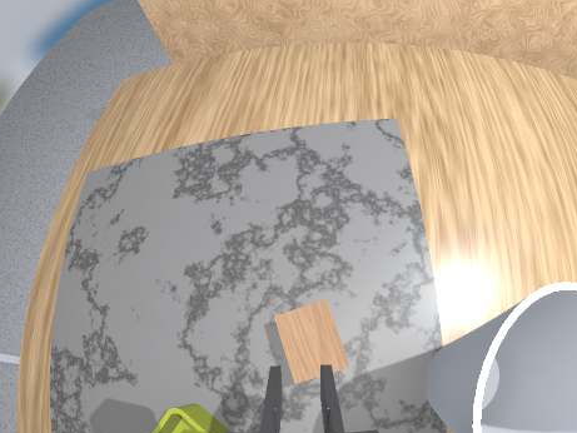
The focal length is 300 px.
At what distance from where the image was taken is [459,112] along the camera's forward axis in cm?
25.8

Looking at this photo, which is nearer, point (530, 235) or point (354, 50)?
point (530, 235)

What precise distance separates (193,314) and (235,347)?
0.04m

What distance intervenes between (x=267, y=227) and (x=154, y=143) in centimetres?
18.4

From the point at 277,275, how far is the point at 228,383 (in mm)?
89

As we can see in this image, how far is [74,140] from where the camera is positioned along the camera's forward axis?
153.2cm

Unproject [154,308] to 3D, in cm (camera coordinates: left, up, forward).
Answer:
(11.4, -7.5, 22.4)

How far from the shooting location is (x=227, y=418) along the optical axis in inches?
6.91

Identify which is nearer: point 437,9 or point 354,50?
point 354,50

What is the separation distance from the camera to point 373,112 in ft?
0.90

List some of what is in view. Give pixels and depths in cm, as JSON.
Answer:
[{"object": "cup", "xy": [536, 389], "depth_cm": 10.6}, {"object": "block", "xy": [311, 341], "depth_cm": 17.4}]

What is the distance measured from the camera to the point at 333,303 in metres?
0.20

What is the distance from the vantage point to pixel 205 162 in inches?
11.12

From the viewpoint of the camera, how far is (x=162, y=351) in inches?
8.13

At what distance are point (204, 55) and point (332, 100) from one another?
403 mm

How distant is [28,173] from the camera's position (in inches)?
61.39

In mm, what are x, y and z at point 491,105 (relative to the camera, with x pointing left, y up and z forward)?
(-218, 126, 256)

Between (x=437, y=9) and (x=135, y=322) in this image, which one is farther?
(x=437, y=9)
